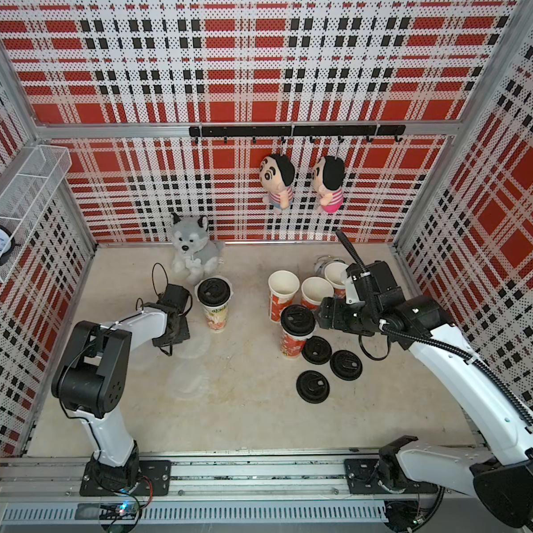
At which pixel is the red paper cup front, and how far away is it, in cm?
(291, 345), 86.8 cm
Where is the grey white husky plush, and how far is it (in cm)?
(196, 253), 104.4 cm
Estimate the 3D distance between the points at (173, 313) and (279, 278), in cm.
32.9
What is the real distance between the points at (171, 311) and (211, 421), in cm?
32.7
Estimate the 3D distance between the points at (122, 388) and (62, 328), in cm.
66.4
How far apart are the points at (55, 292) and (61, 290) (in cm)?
3.3
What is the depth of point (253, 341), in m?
0.973
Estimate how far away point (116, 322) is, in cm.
55.9
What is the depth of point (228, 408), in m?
0.856
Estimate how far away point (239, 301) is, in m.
1.104
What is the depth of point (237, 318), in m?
1.027
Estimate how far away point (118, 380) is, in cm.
51.0
